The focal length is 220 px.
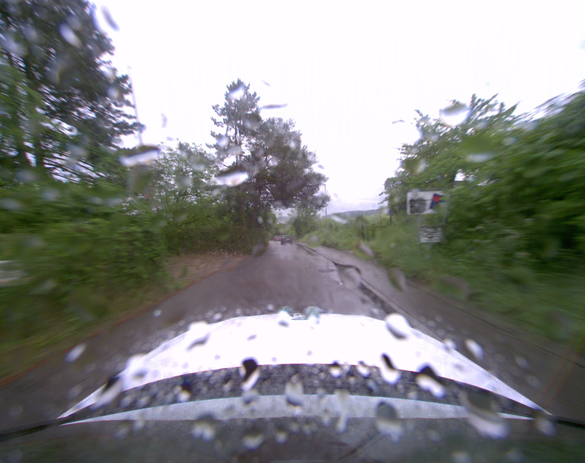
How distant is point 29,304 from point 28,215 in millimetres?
2991

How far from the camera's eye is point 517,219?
381cm

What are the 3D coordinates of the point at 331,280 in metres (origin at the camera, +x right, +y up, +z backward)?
(1.11, -1.55, -6.88)

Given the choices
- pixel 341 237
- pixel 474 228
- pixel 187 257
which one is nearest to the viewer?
pixel 474 228

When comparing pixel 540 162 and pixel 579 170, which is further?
pixel 540 162

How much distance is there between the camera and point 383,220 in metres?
17.5

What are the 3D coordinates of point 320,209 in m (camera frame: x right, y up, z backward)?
(2.04, 1.74, -18.47)

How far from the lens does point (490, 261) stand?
163 inches

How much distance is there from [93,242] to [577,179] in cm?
801

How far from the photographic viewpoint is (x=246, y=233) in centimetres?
1556

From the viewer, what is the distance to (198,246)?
15366mm

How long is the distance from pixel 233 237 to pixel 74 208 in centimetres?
1063

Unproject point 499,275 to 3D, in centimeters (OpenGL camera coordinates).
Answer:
(361, -78, -389)

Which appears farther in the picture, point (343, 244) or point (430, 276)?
point (343, 244)

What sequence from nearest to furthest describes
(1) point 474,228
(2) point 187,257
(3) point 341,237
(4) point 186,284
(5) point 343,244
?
(1) point 474,228 < (4) point 186,284 < (2) point 187,257 < (5) point 343,244 < (3) point 341,237

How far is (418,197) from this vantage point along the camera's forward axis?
6.49 metres

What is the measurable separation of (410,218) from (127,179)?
14393mm

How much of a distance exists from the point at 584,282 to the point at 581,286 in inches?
12.1

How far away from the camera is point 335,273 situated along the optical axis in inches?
307

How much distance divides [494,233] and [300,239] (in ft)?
119

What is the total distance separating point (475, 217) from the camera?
5.51 m

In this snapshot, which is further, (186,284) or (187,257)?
(187,257)

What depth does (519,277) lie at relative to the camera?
3.78 metres
